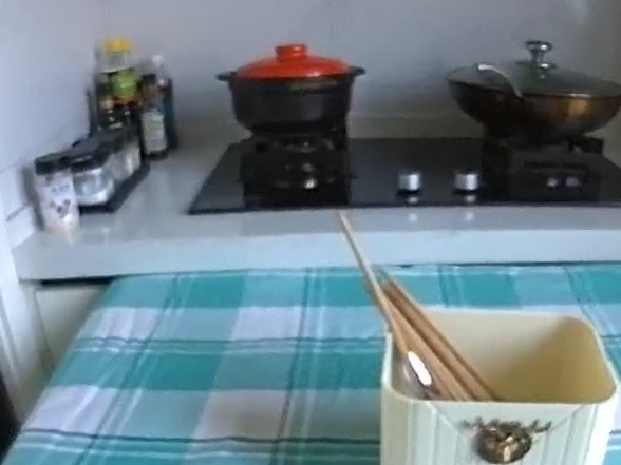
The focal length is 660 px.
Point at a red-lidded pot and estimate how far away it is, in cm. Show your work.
Pixel: (290, 92)
Edges: (231, 90), (351, 86)
Size in the image = √((351 − 231)² + (90 − 86)²) = 120 px
True size ≈ 19.8 cm
Distance from the camera = focal length × true size / size in the image = 660 × 19.8 / 120 = 108.9 cm
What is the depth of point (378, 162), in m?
1.139
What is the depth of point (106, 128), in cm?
108.3
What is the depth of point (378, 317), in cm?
76.5
